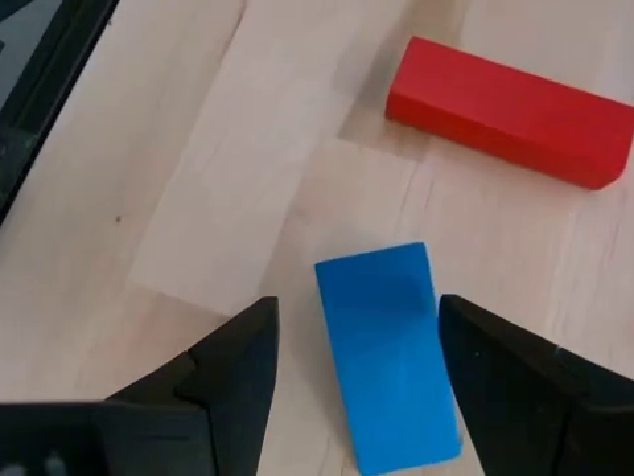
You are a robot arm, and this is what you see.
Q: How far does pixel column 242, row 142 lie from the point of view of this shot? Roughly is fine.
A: 15 cm
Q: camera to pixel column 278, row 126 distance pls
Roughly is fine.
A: 15 cm
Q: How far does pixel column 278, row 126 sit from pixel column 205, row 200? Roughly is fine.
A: 4 cm
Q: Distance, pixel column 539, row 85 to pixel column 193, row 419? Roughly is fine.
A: 14 cm
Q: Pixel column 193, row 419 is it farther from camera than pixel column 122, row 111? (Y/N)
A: N
